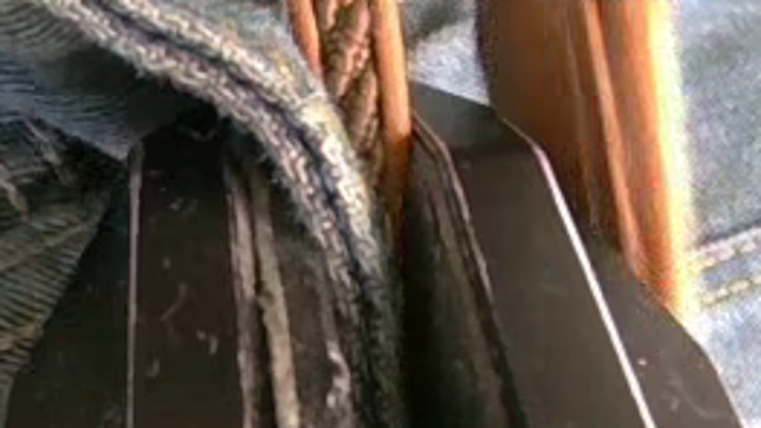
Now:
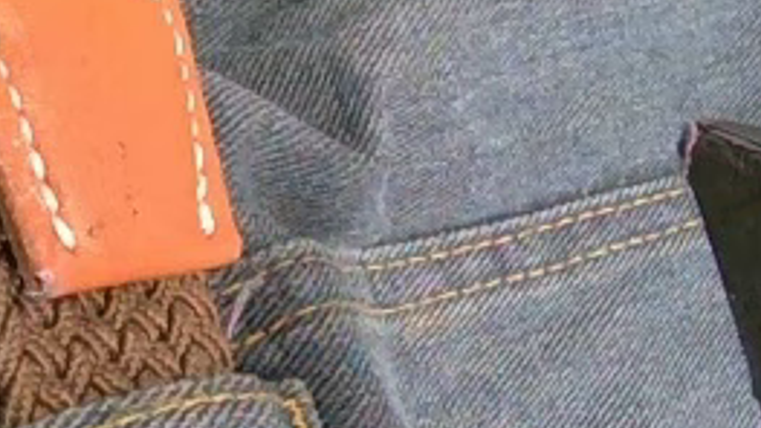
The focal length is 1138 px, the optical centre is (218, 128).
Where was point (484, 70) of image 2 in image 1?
hidden
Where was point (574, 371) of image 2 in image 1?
out of view
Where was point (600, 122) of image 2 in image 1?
hidden
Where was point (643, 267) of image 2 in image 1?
hidden
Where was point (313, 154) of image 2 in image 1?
hidden
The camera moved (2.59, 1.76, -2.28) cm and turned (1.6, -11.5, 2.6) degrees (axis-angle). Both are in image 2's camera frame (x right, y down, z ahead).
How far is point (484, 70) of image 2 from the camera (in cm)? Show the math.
In image 1: hidden, so can't triangulate
Depth ≈ 16.8 cm
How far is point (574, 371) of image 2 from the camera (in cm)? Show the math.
In image 1: out of view, so can't triangulate
Depth ≈ 16.0 cm
